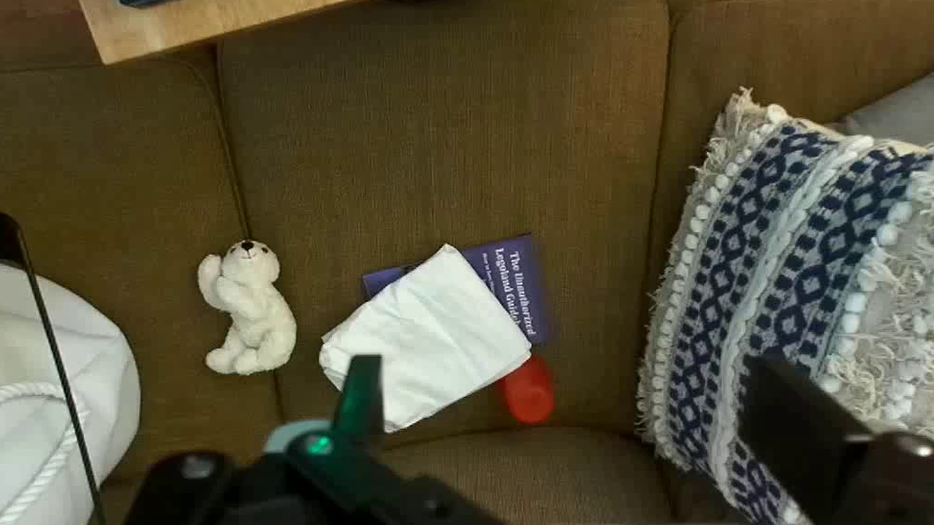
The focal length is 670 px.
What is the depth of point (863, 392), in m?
0.555
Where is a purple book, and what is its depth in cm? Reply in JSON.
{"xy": [504, 261], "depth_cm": 87.5}
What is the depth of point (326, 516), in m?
0.106
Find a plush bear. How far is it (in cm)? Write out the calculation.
Position in the image: (235, 274)
Opposite edges: (240, 241), (254, 372)
Span in the image = √((254 - 240)² + (372 - 241)²) = 132 px
Real span ≈ 17.3 cm
Depth = focal length · real span / span in the image = 670 · 17.3 / 132 = 87.8 cm
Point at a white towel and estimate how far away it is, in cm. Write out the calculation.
Position in the image: (434, 322)
Opposite edges: (379, 292), (457, 399)
Span in the image = √((457 - 379)² + (399 - 292)²) = 132 px
Real span ≈ 18.5 cm
Depth = focal length · real span / span in the image = 670 · 18.5 / 132 = 93.9 cm
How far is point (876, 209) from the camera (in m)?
0.570
